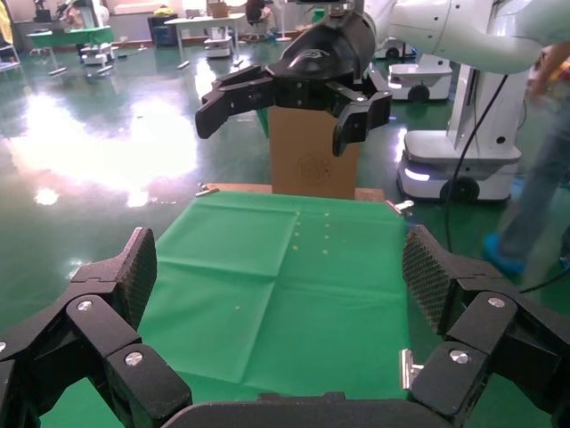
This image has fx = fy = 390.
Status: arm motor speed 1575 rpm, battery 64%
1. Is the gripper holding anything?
No, the gripper's fingers are open with nothing between them.
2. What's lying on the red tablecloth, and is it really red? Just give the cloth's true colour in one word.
Green
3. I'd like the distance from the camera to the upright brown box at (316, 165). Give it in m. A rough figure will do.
around 1.81 m
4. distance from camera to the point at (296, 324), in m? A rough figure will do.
around 0.72 m
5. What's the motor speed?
1575 rpm
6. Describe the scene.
A black gripper is open above a table covered with a creased green cloth, which is clipped at its edges. Across the table is another robot arm with a black gripper, in front of an upright brown box. Behind them is a large room with a shiny green floor, white wheeled robots, tables and a blurred person on the right.
